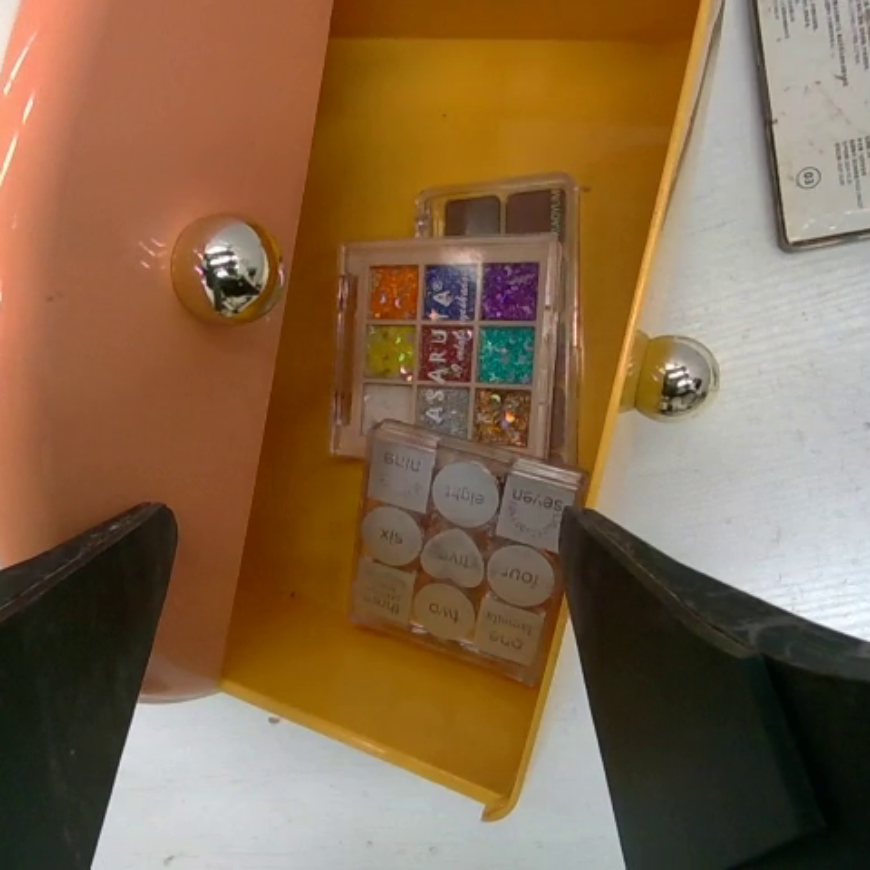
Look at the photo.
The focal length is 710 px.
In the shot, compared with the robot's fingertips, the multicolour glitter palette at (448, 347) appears higher.
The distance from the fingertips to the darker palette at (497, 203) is 12.4 centimeters.
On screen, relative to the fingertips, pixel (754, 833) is lower.
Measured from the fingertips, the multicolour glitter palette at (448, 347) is 9.0 centimeters away.
